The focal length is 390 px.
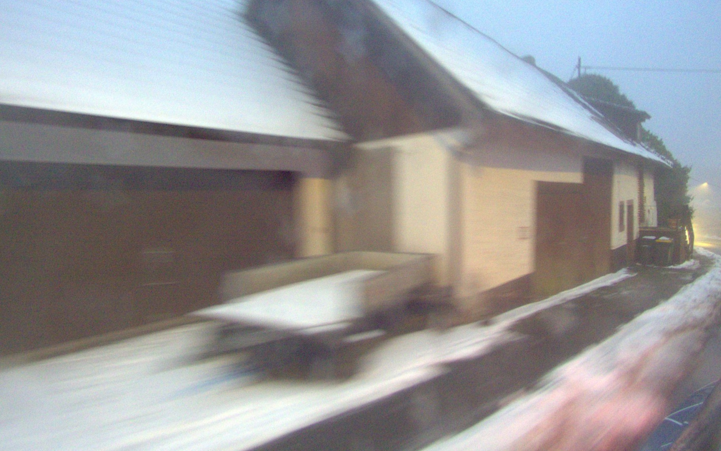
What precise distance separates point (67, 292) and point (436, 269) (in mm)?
4827

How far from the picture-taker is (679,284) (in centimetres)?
989

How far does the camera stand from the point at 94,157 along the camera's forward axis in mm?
4776

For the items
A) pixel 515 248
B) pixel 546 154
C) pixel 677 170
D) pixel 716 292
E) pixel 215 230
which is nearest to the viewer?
pixel 215 230

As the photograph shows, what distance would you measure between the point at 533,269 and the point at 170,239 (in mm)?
6126

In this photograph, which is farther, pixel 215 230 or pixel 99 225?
pixel 215 230

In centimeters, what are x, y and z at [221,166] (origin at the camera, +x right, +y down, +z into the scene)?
(-217, -88, 613)

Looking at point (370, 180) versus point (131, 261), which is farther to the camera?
point (370, 180)

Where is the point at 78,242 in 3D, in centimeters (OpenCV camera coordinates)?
(-347, 20, 487)

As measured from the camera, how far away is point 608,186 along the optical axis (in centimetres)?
1114

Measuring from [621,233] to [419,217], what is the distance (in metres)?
9.50

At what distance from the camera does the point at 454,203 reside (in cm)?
570

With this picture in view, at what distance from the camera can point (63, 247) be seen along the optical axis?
4.77 metres

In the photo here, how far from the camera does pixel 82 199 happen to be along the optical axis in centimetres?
488

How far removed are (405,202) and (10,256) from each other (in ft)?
16.6

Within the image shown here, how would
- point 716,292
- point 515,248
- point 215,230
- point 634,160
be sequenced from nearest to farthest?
point 215,230, point 515,248, point 716,292, point 634,160

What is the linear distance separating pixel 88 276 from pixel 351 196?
4.08 meters

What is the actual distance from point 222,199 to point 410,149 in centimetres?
306

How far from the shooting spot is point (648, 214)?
15668mm

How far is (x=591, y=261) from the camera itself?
995cm

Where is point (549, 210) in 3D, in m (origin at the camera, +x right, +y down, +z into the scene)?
(3.73, -0.29, 7.72)

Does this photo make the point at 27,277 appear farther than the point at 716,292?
No

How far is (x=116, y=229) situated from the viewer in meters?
5.16
